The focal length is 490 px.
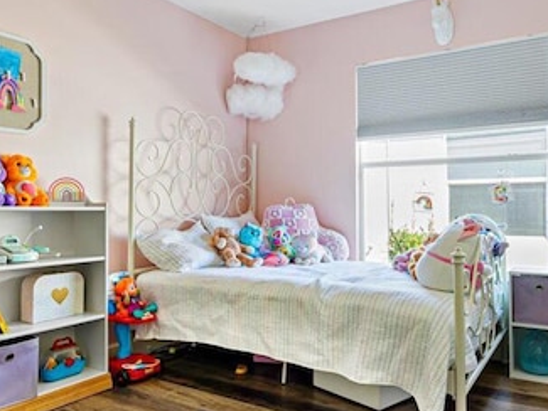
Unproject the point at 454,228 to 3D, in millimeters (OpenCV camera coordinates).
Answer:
(863, 111, 2351)

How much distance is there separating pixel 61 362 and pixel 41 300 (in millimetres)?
376

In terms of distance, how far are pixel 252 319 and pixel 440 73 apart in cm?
219

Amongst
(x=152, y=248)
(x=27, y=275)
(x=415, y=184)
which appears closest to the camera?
(x=27, y=275)

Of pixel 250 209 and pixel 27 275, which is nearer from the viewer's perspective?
pixel 27 275

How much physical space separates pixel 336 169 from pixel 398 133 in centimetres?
54

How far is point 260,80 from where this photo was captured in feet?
12.7

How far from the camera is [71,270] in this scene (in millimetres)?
2765

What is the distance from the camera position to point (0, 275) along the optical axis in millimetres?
2452

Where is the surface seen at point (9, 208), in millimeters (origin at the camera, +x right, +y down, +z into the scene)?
(-1243, 14, 2278)

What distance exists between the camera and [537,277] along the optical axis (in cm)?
280

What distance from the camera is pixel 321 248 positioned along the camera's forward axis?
3.50 m

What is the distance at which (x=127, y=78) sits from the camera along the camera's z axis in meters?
3.20

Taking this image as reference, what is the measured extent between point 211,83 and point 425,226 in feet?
6.51

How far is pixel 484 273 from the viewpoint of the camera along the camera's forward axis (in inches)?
93.0

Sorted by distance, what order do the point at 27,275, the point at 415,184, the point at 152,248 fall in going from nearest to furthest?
the point at 27,275
the point at 152,248
the point at 415,184

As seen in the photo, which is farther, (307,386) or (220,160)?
(220,160)

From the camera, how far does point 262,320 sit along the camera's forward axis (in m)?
2.56

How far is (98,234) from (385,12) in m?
2.57

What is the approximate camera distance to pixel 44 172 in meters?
2.69

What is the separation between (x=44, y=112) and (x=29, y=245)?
2.41 feet

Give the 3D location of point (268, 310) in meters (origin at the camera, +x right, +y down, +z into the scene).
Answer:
(-0.03, 0.55, 2.54)

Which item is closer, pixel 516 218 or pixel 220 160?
pixel 516 218
